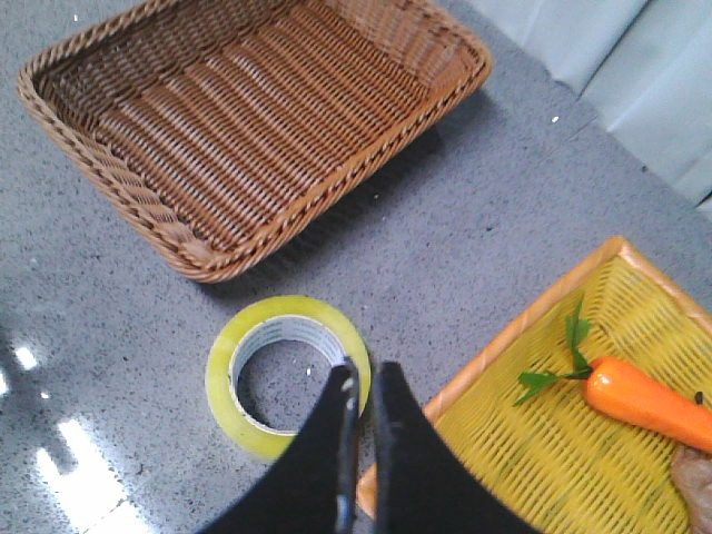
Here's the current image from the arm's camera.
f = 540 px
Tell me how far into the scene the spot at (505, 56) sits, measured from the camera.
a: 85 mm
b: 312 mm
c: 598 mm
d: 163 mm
c: 598 mm
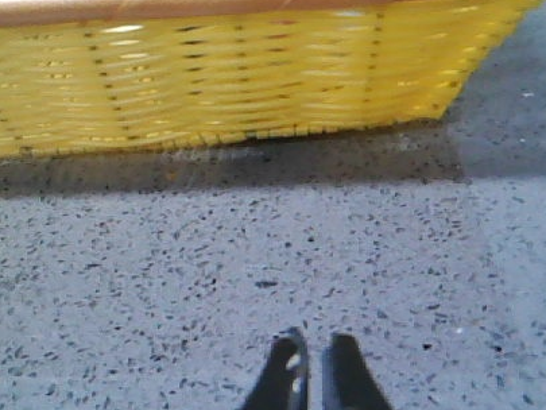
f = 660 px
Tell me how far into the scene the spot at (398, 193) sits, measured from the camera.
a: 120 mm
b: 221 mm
b: 221 mm
